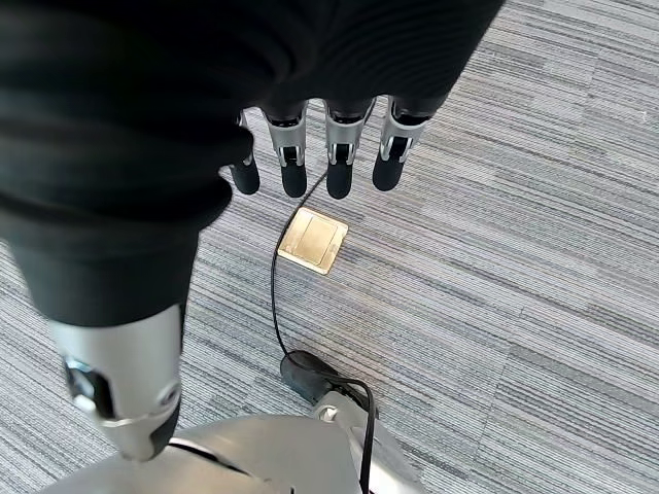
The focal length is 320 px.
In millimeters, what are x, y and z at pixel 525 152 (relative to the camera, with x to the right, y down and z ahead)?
(399, -208, 613)

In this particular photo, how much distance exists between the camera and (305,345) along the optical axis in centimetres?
57.4

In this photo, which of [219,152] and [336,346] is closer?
[219,152]

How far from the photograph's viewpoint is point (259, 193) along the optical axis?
2.086 ft

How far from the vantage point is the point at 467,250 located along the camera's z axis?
58.2cm

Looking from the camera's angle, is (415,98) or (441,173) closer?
(415,98)

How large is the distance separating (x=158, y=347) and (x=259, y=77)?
0.061 metres

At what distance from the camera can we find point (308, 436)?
8.01 inches

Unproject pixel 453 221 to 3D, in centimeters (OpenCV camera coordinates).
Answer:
(25.7, -7.6, 59.6)

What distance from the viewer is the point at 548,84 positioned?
0.643 meters

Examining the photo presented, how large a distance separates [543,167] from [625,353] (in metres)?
0.343

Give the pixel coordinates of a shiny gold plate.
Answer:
(311, 240)

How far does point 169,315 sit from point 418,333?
0.542 metres

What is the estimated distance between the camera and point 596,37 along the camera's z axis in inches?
25.99

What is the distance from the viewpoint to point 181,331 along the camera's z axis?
8.1 centimetres

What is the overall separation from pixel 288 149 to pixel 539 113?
68.8cm

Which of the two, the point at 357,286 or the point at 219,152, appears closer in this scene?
the point at 219,152

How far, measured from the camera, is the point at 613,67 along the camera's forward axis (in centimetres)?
63.9
